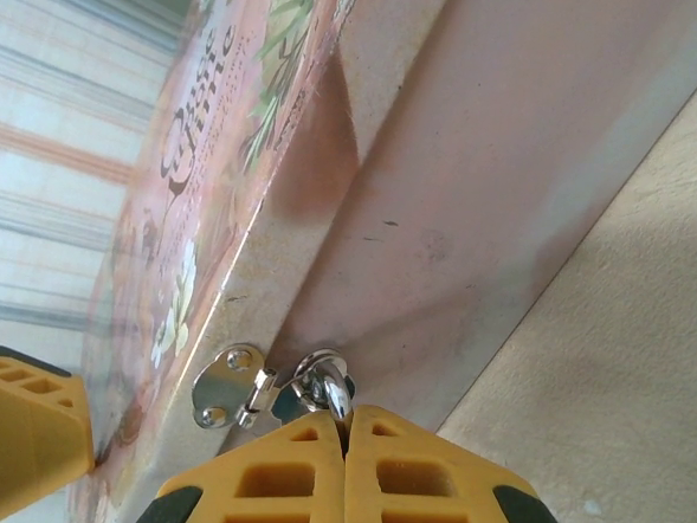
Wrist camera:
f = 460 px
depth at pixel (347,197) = 8.4 cm
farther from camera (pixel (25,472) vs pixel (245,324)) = pixel (25,472)
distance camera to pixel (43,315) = 62.1 cm
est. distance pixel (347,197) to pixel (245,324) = 3.1 cm
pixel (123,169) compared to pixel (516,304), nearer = pixel (516,304)
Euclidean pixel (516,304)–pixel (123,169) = 69.8 cm
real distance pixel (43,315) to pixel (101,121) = 28.7 cm
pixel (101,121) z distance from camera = 67.3 cm
